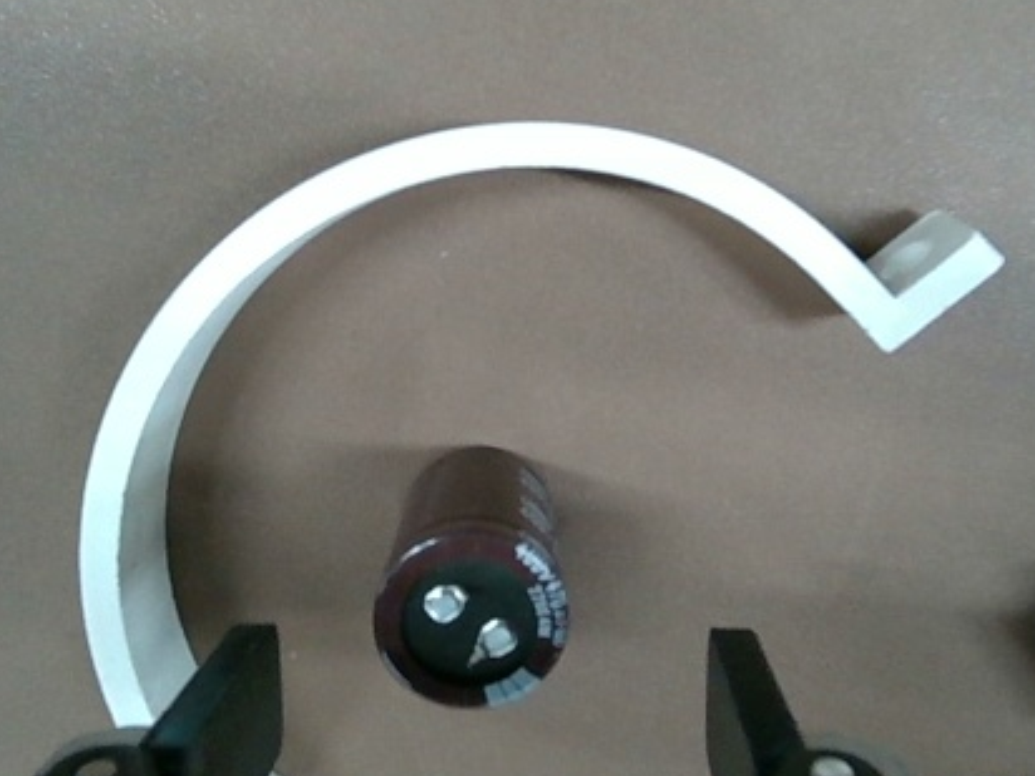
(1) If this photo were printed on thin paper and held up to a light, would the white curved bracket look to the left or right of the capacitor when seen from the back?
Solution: right
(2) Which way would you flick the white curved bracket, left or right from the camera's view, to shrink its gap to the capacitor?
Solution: right
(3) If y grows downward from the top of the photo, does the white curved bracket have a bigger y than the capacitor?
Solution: no
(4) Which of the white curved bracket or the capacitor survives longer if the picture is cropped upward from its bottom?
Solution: the white curved bracket
